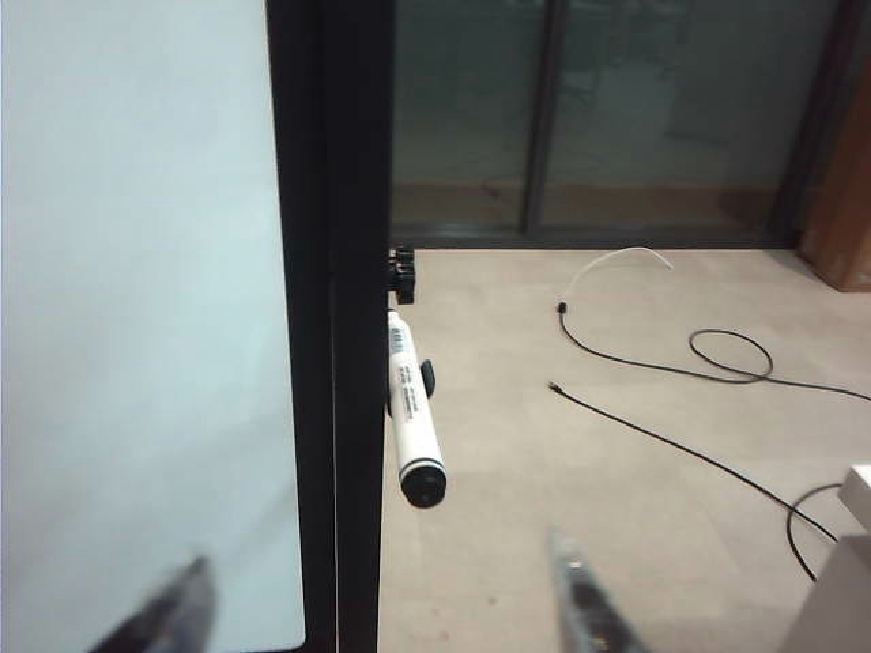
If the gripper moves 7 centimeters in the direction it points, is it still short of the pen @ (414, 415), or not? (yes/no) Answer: Yes.
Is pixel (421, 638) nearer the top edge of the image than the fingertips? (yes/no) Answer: No.
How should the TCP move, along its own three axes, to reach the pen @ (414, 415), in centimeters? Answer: Left 0.4 centimeters, then down 6.2 centimeters, then forward 11.0 centimeters.
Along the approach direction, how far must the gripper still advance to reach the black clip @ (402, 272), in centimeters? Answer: 13.5 centimeters.
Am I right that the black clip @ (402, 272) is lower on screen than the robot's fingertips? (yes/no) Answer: No.
